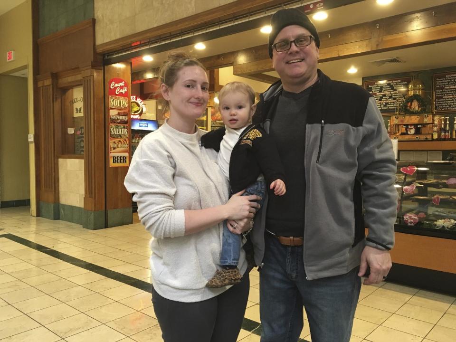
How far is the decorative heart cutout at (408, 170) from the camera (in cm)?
399.6
